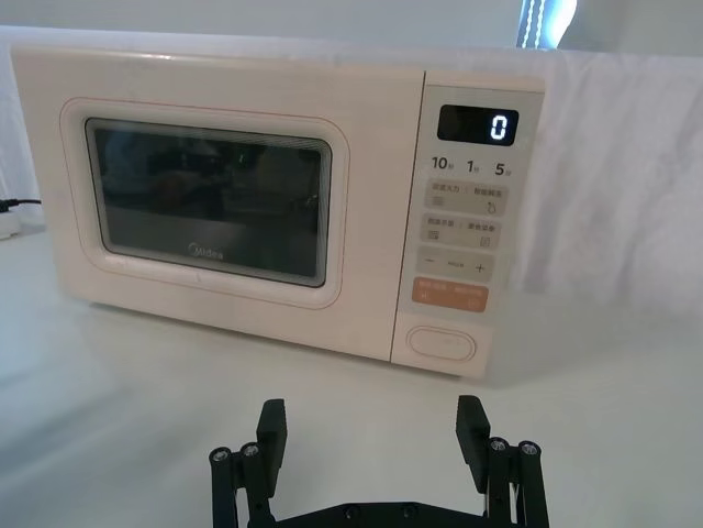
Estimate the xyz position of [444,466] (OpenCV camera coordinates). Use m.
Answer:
(0.065, 0.139, 0.298)

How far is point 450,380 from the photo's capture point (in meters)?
0.39

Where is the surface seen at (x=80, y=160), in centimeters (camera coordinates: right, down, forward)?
(-24.2, -9.6, 38.5)

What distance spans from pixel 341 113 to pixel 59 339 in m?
0.33

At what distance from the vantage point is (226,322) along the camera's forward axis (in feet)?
1.35

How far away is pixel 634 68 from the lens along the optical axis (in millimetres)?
524

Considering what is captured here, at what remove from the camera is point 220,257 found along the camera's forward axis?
15.50 inches

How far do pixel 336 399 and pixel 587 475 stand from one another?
189 millimetres

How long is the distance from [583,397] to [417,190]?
24.1 centimetres

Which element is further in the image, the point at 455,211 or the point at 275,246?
the point at 275,246

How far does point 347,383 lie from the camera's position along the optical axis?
0.37m

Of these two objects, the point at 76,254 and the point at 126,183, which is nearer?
the point at 126,183

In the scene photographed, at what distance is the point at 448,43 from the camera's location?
615 mm

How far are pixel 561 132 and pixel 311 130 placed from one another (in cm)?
39.9

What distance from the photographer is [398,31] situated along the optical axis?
0.63 metres

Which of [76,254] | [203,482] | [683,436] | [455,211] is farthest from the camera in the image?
[76,254]

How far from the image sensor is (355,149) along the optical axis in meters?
0.32

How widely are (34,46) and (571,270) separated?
0.67 m

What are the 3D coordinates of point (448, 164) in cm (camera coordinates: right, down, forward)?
(7.1, -7.4, 31.1)

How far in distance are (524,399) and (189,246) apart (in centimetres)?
32.8

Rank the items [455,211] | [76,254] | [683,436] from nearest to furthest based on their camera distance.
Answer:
[455,211] < [683,436] < [76,254]

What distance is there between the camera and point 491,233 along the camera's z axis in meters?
0.32

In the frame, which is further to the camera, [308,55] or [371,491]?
[308,55]
